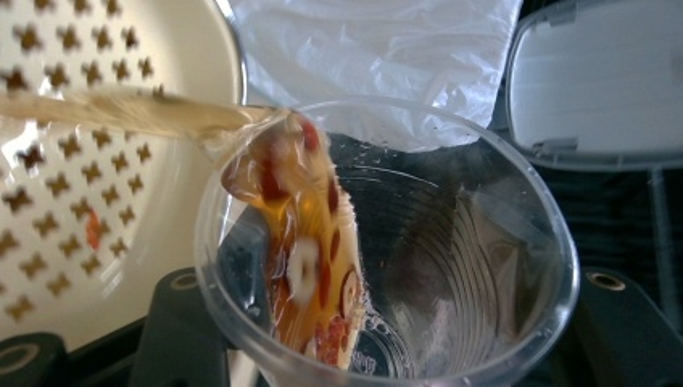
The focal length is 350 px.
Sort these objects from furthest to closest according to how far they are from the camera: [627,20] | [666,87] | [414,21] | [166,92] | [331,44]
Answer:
1. [627,20]
2. [666,87]
3. [331,44]
4. [414,21]
5. [166,92]

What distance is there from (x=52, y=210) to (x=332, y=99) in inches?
6.49

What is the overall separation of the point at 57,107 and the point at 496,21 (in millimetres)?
190

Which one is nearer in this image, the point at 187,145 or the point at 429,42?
the point at 187,145

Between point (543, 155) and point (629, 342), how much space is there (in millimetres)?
268

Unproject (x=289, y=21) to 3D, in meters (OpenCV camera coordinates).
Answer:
(-0.030, -0.100, 0.203)

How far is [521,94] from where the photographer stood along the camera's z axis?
1.084 feet

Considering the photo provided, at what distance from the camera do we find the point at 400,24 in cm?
18.9

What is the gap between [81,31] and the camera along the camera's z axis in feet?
0.36

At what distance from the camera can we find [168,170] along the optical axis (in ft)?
0.48

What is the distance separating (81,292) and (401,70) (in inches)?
7.55

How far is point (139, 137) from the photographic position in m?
0.13

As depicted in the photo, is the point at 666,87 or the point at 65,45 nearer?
the point at 65,45

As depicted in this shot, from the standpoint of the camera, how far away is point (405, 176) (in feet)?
0.52

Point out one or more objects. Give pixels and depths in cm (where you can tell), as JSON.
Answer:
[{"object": "clear plastic cup", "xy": [484, 266]}, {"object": "strainer", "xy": [97, 162], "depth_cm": 11.9}]

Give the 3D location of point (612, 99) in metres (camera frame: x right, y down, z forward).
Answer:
(0.230, -0.079, 0.294)

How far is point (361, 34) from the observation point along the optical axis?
0.20 m

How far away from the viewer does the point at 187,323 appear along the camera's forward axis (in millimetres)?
64
